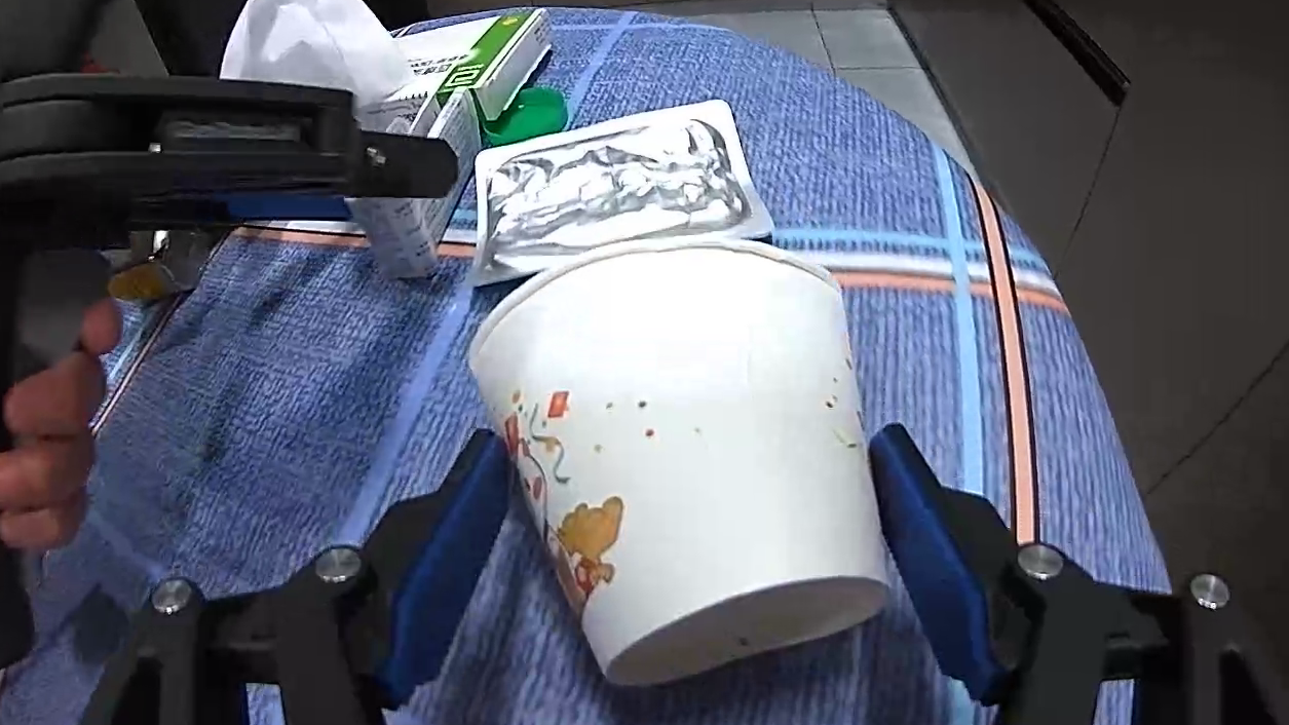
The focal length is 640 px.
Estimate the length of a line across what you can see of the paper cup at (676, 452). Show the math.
Real span ≈ 6.2 cm
Opposite edges: (525, 497), (857, 399)
Span in the image = √((857 - 525)² + (497 - 399)²) = 346 px
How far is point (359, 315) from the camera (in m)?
0.197
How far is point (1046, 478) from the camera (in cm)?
13.6
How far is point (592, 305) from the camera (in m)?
0.117
